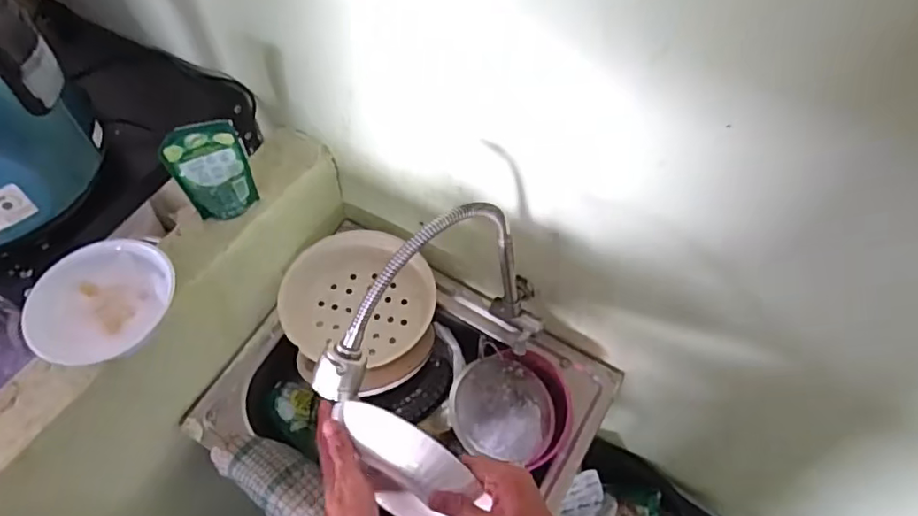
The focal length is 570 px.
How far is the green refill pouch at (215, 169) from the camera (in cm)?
69.5
